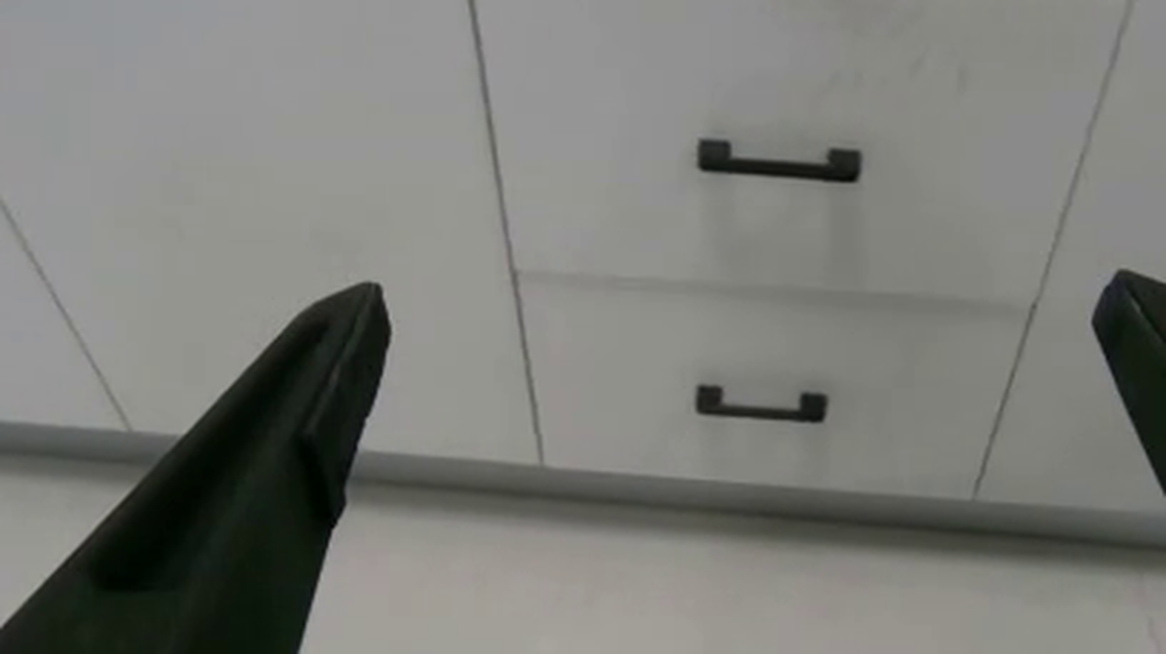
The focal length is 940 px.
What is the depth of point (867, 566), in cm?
83.2
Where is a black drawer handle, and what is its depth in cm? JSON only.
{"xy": [841, 169], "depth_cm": 56.6}
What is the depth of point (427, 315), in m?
0.693
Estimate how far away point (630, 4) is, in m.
0.531
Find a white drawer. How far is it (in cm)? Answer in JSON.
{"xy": [930, 78], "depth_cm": 54.1}
